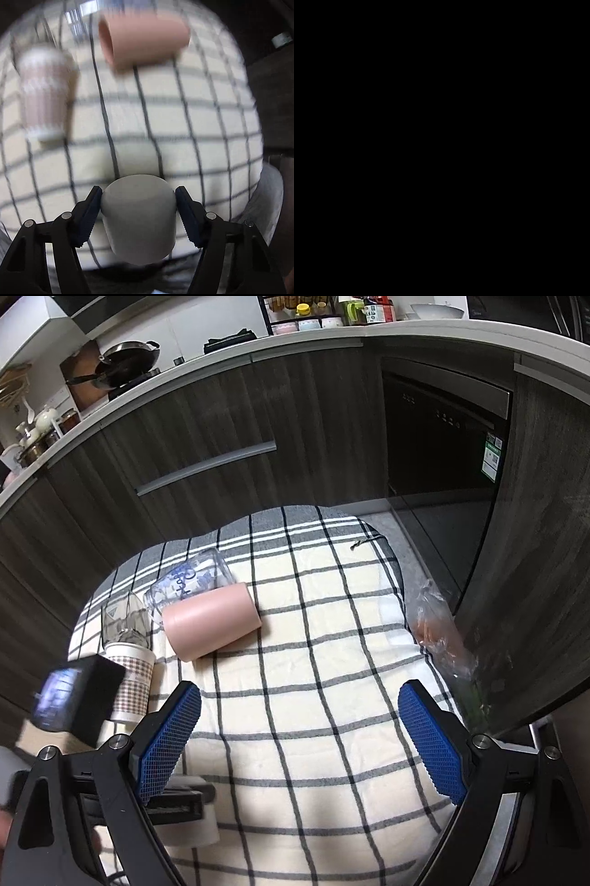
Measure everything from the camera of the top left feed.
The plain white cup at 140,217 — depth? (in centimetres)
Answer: 8 cm
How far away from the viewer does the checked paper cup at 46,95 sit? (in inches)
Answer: 4 in
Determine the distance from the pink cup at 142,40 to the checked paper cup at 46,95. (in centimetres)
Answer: 11 cm
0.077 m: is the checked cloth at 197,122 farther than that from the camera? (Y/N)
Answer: Y
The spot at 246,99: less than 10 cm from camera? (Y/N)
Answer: N
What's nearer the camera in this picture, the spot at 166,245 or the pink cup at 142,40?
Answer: the spot at 166,245
